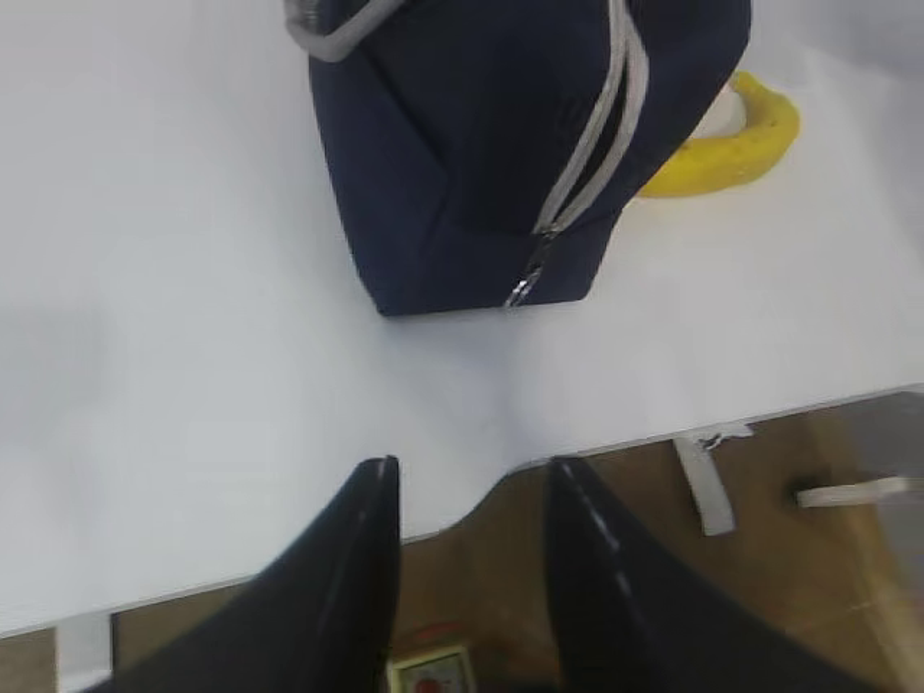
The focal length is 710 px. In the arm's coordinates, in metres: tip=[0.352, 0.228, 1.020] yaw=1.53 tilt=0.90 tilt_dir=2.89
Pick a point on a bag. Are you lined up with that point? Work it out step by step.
Bag: at (506, 129)
Spot straight below the gripper: (324, 652)
Offset right in the picture: about 0.038 m
Offset up in the picture: about 0.185 m
Picture right, in the arm's axes = (cos(yaw), sin(yaw)) = (cos(1.53), sin(1.53)) = (0.041, 0.999)
Picture up, in the arm's axes = (-sin(yaw), cos(yaw)) = (-0.999, 0.041)
Move = offset right * picture right + offset up * picture up = 0.038 * (0.041, 0.999) + 0.185 * (-0.999, 0.041) = (-0.183, 0.046) m
Target = tip + move = (0.352, 0.228) + (-0.183, 0.046) = (0.169, 0.274) m
Distance to move = sqrt((-0.183)^2 + 0.046^2) = 0.189 m
Lined up (within 0.02 m)? 0.189 >= 0.02, so no
